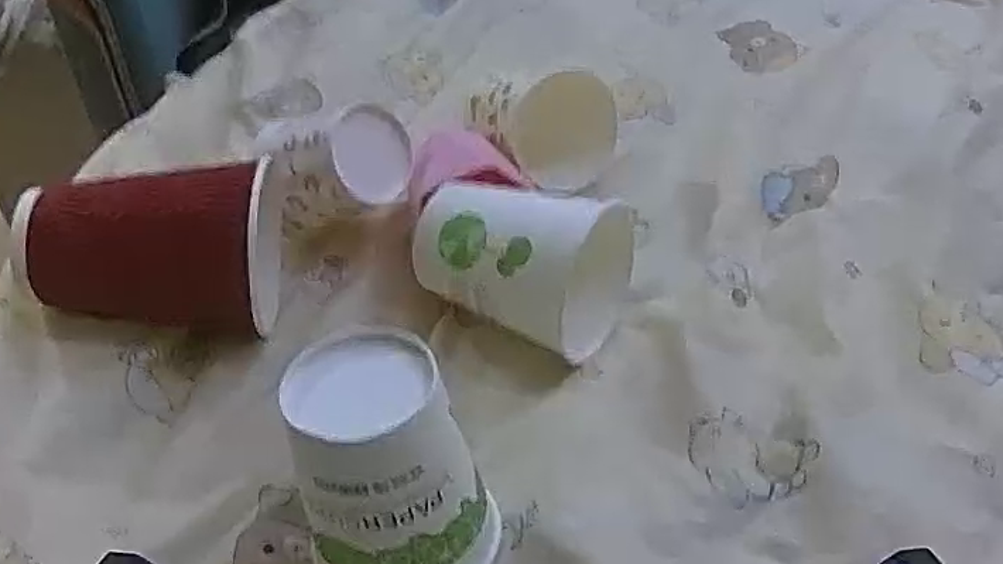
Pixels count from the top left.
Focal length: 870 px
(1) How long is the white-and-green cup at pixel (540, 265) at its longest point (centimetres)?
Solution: 10
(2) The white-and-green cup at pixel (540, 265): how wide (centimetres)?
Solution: 6
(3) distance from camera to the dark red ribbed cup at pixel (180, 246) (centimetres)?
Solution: 38
